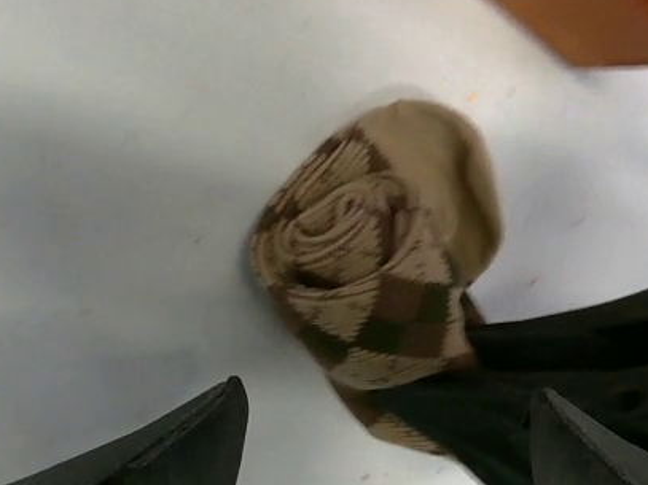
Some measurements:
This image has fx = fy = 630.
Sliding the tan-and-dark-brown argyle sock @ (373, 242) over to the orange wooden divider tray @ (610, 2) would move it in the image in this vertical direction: up.
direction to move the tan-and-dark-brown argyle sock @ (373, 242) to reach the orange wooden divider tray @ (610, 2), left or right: right
